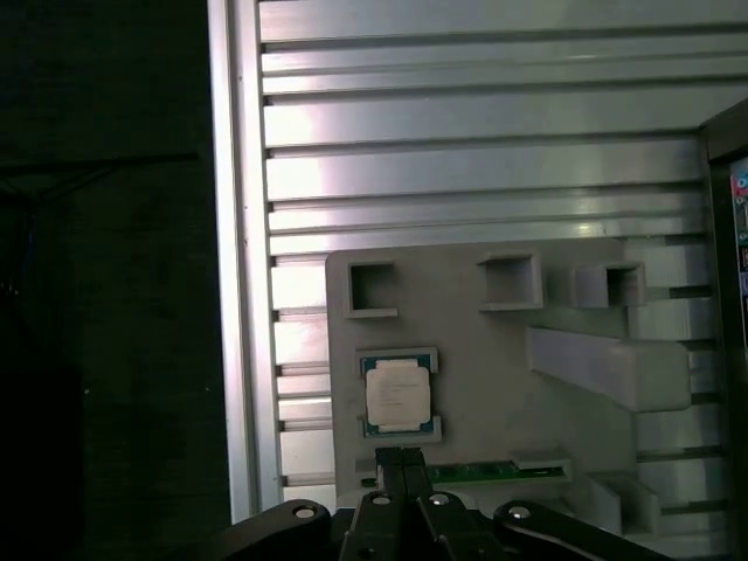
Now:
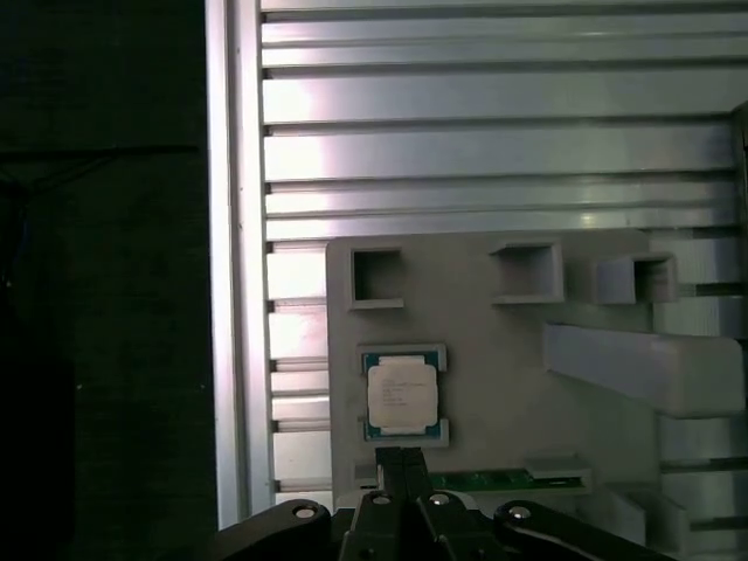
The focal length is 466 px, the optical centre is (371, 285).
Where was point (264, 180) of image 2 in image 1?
[267, 199]
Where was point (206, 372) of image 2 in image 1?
[210, 374]
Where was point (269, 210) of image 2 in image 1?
[272, 227]
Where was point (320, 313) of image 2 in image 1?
[321, 321]
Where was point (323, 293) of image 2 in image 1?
[323, 303]
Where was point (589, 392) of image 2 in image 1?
[571, 389]
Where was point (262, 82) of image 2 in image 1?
[263, 108]
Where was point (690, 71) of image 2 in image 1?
[660, 91]
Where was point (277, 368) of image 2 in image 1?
[282, 373]
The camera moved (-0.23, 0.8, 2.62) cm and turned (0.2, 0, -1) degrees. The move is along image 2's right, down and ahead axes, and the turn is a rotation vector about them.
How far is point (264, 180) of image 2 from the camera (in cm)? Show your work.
In image 1: (267, 199)
Lens distortion: small
Without the rotation = (267, 199) rotated by (-0.2, 0, 1) degrees = (269, 199)
Parallax in y = 199 - 180 = 19 px
Pixels from centre = 199 - 285 = -86 px
Depth = (focal length · move down - pixels from centre · move ahead) / parallax = (466 · 0.8 - (-86) · 2.62) / 19 = (372.8 - (-225.32)) / 19 = 598.12 / 19 = 31.5 cm
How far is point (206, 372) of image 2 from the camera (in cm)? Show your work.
In image 1: (210, 374)
Lens distortion: small
Without the rotation = (210, 374) rotated by (-0.2, 0, 1) degrees = (208, 373)
Parallax in x = 208 - 206 = 2 px, too small to triangulate
Depth by eye ≈ 113.7 cm
